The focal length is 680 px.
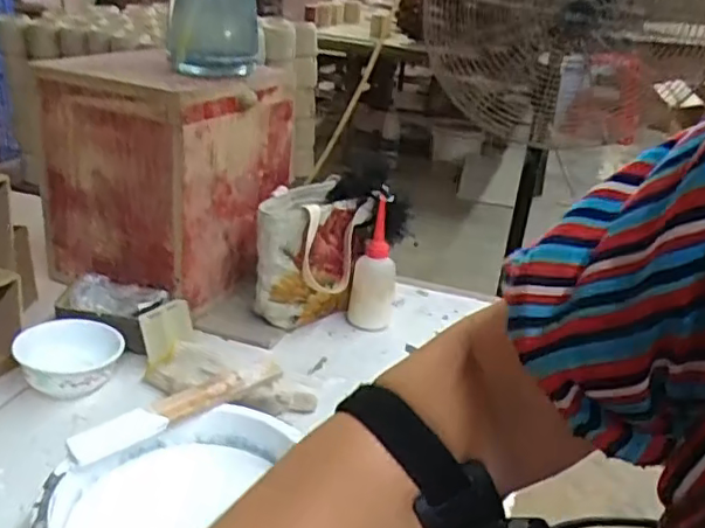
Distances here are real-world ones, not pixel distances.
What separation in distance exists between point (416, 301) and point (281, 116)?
1.094 ft

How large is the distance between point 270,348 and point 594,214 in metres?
0.643

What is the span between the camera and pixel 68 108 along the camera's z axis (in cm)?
82.9

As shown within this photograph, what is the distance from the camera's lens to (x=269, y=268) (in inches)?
34.01

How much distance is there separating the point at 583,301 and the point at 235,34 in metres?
0.740

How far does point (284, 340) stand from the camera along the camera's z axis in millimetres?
878

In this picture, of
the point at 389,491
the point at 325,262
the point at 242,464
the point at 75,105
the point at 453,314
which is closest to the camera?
the point at 389,491

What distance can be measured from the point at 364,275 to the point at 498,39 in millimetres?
744

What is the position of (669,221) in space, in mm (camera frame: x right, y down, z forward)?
(101, -14, 223)

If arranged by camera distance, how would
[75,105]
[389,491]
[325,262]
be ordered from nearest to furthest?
[389,491] < [75,105] < [325,262]

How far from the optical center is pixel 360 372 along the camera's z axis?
0.850 meters

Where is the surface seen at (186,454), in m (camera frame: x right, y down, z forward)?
(-0.153, 0.176, 0.623)

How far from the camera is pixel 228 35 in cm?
87.0

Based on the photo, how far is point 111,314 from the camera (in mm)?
809

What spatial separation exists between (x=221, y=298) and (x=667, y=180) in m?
0.743

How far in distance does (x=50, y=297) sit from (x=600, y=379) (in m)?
0.914

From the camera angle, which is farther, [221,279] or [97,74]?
[221,279]

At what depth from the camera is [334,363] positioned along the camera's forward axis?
2.792ft

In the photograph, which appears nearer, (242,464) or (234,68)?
(242,464)

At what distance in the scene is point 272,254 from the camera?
2.807 feet

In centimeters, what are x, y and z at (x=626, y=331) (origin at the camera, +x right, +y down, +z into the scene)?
(9.1, 2.2, 23.2)

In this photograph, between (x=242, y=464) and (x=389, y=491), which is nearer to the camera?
(x=389, y=491)

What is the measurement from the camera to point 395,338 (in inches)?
35.95
